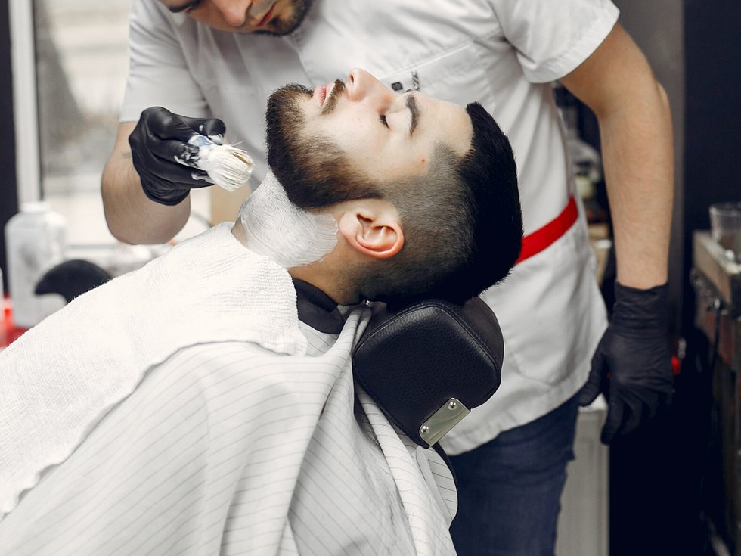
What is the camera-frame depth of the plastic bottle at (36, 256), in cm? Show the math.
Edge pixels: (34, 201), (34, 325)
Real span across the line of sight ≈ 27.9 cm
Apparent span = 325 - 201 = 124 px
Focal length ≈ 1030 px
Depth = focal length × real span / apparent span = 1030 × 27.9 / 124 = 231.8 cm
